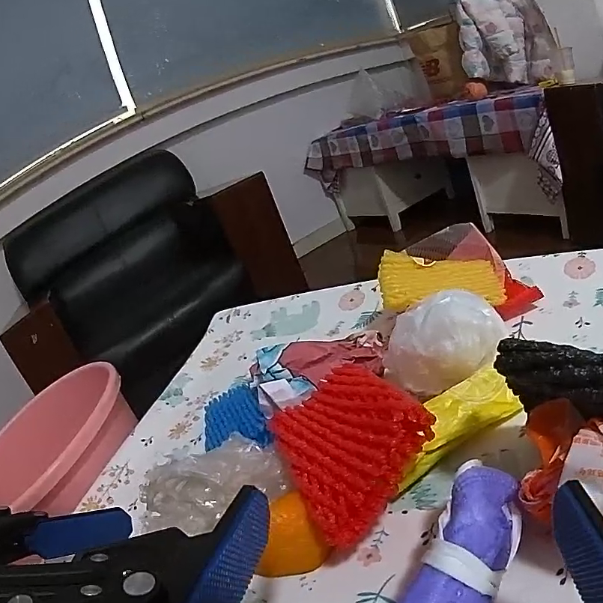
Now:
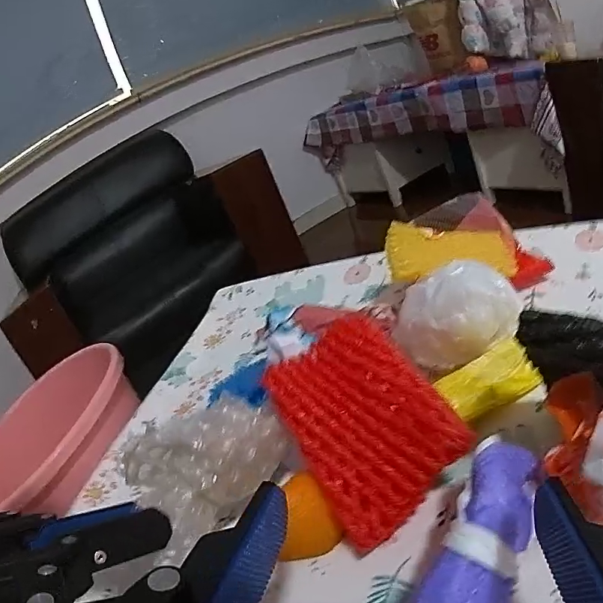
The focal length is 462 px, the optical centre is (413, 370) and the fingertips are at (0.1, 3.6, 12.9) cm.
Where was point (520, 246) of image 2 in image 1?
[510, 274]
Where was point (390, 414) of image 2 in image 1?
[376, 437]
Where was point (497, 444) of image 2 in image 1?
[477, 467]
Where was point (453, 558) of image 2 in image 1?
[432, 574]
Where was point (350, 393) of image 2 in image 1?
[339, 418]
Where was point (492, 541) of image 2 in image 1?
[470, 559]
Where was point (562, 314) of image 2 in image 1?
[539, 344]
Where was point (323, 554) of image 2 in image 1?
[311, 571]
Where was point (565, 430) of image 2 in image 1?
[543, 454]
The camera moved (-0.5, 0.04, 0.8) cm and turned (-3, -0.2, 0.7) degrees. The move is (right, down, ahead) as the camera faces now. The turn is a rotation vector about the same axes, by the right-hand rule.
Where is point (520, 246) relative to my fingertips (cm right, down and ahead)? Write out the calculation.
In image 1: (510, 274)
Lens distortion: small
Corrected for the turn = (510, 274) rotated by (3, 0.2, -0.7) degrees = (512, 247)
Parallax in x = 512 - 520 = -8 px, too small to triangulate
Depth ≈ 30.8 cm
Right of the camera ≈ 7.5 cm
Down from the camera ≈ -8.6 cm
From the fingertips = (right, down, depth) - fingertips = (7.5, -8.6, 30.8) - (0.1, 3.6, 12.9) = (7.4, -12.2, 17.9) cm
Between the fingers? no
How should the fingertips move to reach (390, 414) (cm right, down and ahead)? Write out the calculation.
In image 1: (376, 437)
Lens distortion: small
Corrected for the turn = (376, 437) rotated by (3, 0.2, -0.7) degrees = (379, 413)
Parallax in x = 379 - 390 = -11 px
Pixels from centre = 379 - 413 = -34 px
Depth = (focal length · move right - pixels from centre · move ahead) / parallax = (462 · (-0.5) - (-34) · 0.8) / (-11) = (-231 - (-27.2)) / (-11) = -203.8 / (-11) = 18.5 cm
Right of the camera = (x - centre x) · depth / focal length = (390 - 413) · 18.5 / 462 = -0.9 cm
Down from the camera = (y - centre y) · depth / focal length = (414 - 370) · 18.5 / 462 = 1.8 cm
From the fingertips = (right, down, depth) - fingertips = (-0.9, 1.8, 18.5) - (0.1, 3.6, 12.9) = (-1.0, -1.8, 5.6) cm
Between the fingers? no
